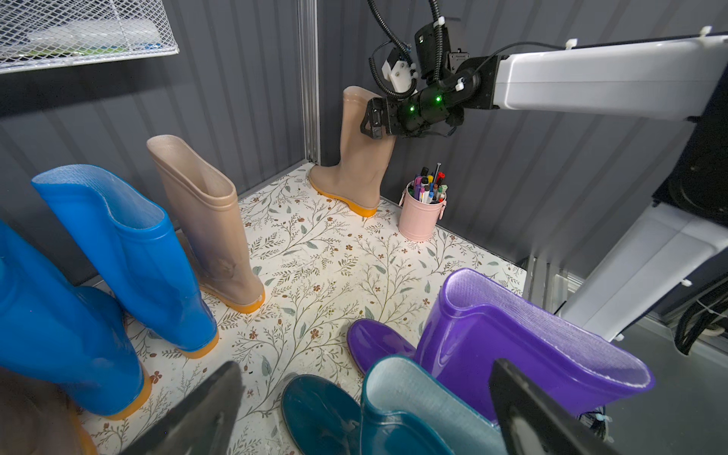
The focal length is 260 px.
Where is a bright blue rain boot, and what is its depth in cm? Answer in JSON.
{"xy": [117, 225], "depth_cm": 23.7}
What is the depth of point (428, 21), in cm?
52.4
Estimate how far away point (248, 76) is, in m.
0.610
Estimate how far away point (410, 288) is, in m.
0.550
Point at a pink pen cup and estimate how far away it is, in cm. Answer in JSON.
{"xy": [421, 215], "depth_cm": 60.1}
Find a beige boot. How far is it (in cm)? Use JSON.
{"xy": [211, 242], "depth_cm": 34.7}
